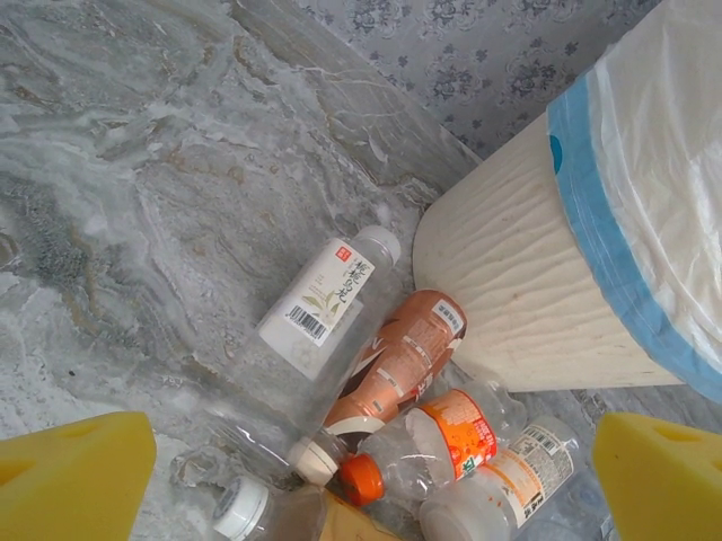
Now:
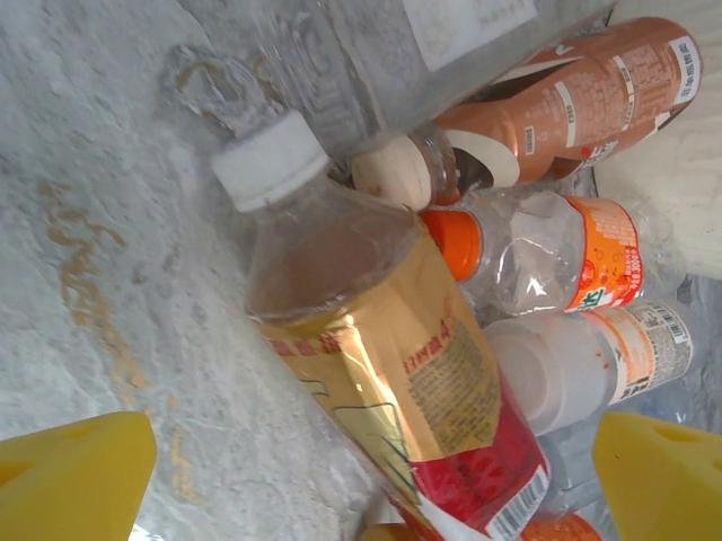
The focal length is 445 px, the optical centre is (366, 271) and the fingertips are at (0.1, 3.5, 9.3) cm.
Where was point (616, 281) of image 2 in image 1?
[477, 447]
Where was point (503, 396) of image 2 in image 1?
out of view
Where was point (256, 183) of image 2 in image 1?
[237, 529]
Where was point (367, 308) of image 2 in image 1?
out of view
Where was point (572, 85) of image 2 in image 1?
[386, 367]
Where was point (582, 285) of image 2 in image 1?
[456, 462]
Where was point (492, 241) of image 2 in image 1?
[386, 462]
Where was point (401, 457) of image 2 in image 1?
out of view
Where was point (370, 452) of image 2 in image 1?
out of view
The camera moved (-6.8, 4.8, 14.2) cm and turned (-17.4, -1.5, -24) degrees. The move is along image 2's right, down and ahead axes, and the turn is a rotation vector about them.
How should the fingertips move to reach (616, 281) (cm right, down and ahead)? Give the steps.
Match in image 1: (477, 447)
Lens distortion: small
Corrected for the turn = (477, 447) rotated by (17.4, 1.5, 24) degrees = (431, 337)
Parallax in x = 431 - 616 = -185 px
Pixels from centre = 431 - 366 = 65 px
Depth = (focal length * move right - pixels from centre * move ahead) / parallax = (445 * (-6.8) - 65 * 14.2) / (-185) = (-3026 - 923) / (-185) = -3949 / (-185) = 21.3 cm
Right of the camera ~ 12.1 cm
Down from the camera ~ 0.5 cm
From the fingertips = (right, down, depth) - fingertips = (12.1, 0.5, 21.3) - (0.1, 3.5, 9.3) = (12.0, -3.0, 12.0) cm
Between the fingers? no
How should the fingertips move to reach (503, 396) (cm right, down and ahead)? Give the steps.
Match in image 1: out of view, so can't triangulate
Estimated depth ~ 16.2 cm
Right of the camera = (x - centre x) * depth / focal length = (503 - 366) * 16.2 / 445 = 5.0 cm
Down from the camera = (y - centre y) * depth / focal length = (396 - 271) * 16.2 / 445 = 4.6 cm
From the fingertips = (right, down, depth) - fingertips = (5.0, 4.6, 16.2) - (0.1, 3.5, 9.3) = (4.9, 1.1, 6.9) cm
Between the fingers? no
